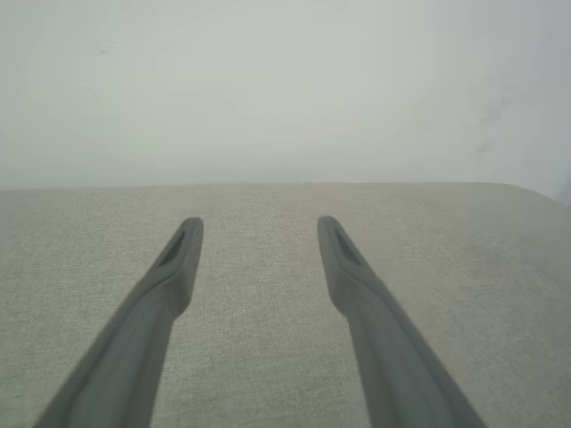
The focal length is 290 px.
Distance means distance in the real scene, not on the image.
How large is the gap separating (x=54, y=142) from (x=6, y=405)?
480mm

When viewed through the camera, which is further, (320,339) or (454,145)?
(454,145)

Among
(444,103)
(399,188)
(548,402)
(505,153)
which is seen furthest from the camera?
(505,153)

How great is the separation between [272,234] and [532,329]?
0.253 metres

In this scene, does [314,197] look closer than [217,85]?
Yes

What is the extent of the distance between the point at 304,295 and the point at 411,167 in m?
0.569

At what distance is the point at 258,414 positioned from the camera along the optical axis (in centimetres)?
17.8

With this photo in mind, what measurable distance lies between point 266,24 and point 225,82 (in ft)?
0.388

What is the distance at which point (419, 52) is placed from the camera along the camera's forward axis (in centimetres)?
57.0

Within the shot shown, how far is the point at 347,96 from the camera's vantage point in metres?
0.581

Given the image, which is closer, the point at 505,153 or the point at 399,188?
the point at 399,188

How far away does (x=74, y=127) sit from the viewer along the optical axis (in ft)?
1.591

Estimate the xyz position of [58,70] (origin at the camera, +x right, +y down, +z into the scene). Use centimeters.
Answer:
(-36.6, -23.2, 43.6)

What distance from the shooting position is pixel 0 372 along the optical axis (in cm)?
17.1

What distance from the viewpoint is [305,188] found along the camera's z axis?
441 millimetres

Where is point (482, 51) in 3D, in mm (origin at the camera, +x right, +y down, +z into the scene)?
(411, -340, 603)

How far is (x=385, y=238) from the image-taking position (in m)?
0.347

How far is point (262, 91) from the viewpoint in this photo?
53.3 centimetres

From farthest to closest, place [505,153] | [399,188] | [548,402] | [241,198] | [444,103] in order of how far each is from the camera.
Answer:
[505,153] → [444,103] → [399,188] → [241,198] → [548,402]

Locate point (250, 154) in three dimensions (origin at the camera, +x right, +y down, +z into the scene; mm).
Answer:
(-72, -123, 593)

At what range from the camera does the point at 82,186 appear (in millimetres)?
541

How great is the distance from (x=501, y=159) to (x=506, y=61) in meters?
0.252

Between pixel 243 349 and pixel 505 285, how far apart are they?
272 millimetres
